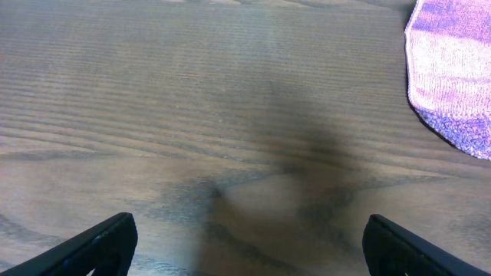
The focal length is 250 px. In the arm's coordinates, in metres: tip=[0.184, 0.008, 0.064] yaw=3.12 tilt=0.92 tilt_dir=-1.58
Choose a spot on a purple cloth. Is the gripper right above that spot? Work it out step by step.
Purple cloth: pixel (449, 25)
Where the gripper would land: (246, 241)
Gap right in the image ≈ 0.195 m
Gap up in the image ≈ 0.194 m
Image right, in the arm's axes = (cos(yaw), sin(yaw)) = (cos(3.12), sin(3.12)) = (-1.000, 0.022)
Image up, in the arm's axes = (-sin(yaw), cos(yaw)) = (-0.022, -1.000)
Move = gap right × image right + gap up × image up = 0.195 × (-1.000, 0.022) + 0.194 × (-0.022, -1.000) = (-0.199, -0.190) m
Goal = tip + move = (0.184, 0.008) + (-0.199, -0.190) = (-0.015, -0.182) m
Distance to move = √((-0.199)² + (-0.190)²) = 0.275 m
Lined up (within 0.02 m)? 0.275 ≥ 0.02, so no
